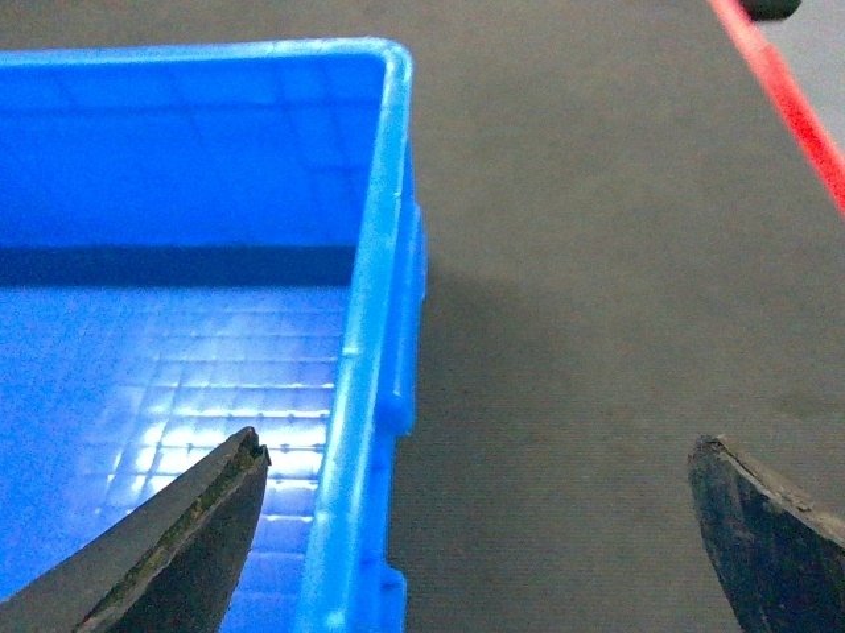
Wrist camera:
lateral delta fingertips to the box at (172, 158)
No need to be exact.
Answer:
Left by 19 centimetres
